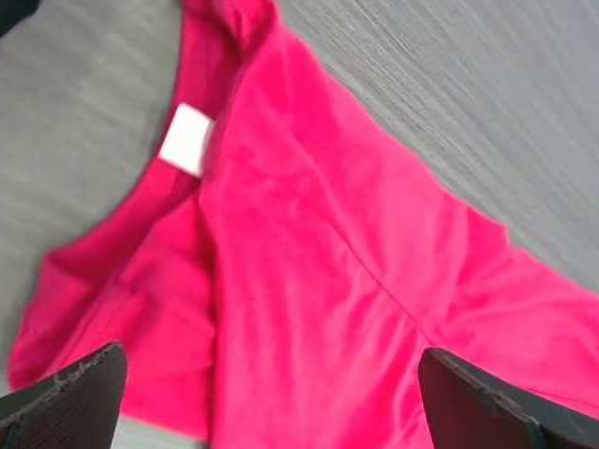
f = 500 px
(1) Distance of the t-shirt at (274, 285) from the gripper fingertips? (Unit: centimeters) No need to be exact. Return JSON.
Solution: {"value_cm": 11}
